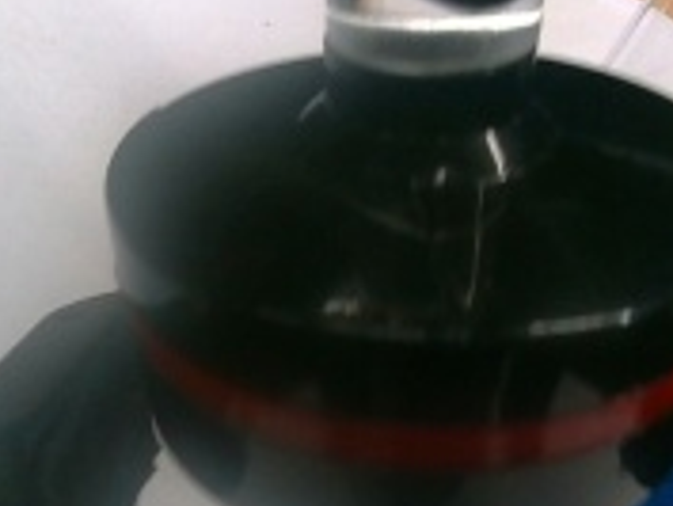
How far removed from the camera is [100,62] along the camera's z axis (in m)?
0.272

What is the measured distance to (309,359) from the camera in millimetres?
63

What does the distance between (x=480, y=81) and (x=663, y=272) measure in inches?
0.88

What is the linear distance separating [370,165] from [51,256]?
0.148 metres

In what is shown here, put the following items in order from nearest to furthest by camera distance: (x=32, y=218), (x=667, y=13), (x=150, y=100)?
1. (x=32, y=218)
2. (x=150, y=100)
3. (x=667, y=13)

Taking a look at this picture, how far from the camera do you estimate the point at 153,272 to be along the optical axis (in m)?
0.071

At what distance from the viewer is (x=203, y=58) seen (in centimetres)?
28.6

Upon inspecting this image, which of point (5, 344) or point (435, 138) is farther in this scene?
point (5, 344)

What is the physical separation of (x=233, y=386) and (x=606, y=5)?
0.377m

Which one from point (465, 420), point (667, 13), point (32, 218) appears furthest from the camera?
point (667, 13)

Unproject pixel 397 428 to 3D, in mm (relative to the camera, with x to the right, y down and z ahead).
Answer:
(5, 14, 63)

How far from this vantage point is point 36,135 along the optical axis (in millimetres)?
238

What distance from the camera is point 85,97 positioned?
256mm

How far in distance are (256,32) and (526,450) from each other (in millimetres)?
265

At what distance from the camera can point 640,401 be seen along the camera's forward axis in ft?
0.219

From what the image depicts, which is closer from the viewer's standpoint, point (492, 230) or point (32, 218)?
point (492, 230)

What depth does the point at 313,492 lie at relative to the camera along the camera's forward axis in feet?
0.224

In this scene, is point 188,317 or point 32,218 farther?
point 32,218

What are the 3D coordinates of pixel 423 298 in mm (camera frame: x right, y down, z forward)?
(7, 4, 64)

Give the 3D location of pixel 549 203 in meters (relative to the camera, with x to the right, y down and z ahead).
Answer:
(0.019, -0.004, 0.073)

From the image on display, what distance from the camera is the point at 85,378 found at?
0.076m

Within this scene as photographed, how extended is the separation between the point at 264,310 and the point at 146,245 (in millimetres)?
14
